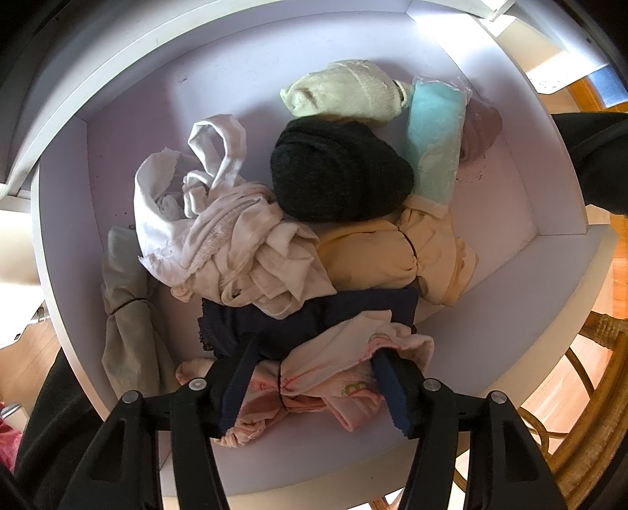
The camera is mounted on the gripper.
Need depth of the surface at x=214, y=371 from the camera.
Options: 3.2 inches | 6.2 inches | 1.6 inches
3.2 inches
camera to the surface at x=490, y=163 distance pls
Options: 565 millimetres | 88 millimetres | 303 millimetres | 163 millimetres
163 millimetres
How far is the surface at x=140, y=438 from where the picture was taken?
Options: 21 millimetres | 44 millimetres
44 millimetres
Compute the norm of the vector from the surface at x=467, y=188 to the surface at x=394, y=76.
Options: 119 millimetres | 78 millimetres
119 millimetres
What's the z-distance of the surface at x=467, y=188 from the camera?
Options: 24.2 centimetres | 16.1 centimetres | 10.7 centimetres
16.1 centimetres
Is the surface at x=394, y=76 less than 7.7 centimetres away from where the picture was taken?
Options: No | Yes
No
